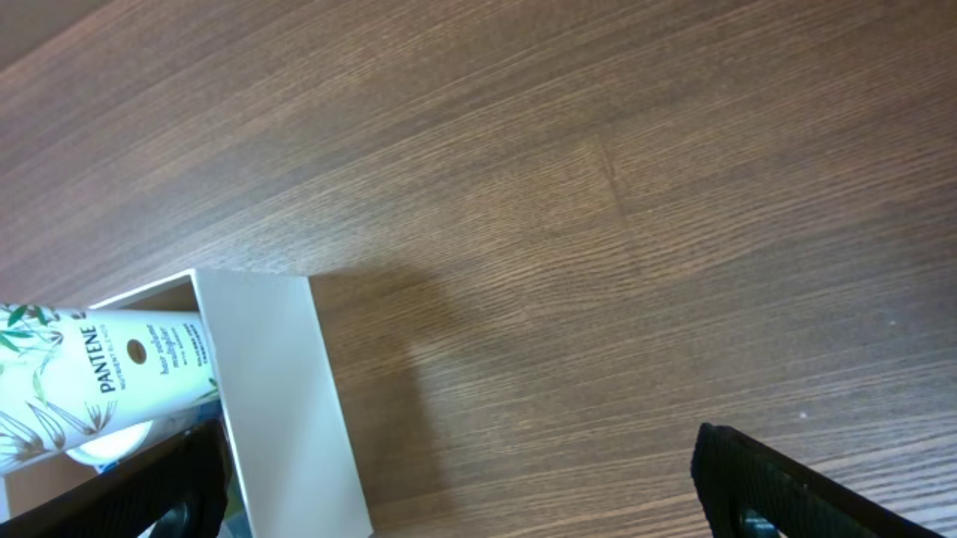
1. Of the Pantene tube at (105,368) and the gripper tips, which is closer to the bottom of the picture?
the gripper tips
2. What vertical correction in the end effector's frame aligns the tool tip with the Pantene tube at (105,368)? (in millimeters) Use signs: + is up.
-53
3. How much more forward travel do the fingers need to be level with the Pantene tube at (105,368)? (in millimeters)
95
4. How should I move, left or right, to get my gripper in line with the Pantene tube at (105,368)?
left
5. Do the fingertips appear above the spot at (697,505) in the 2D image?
yes
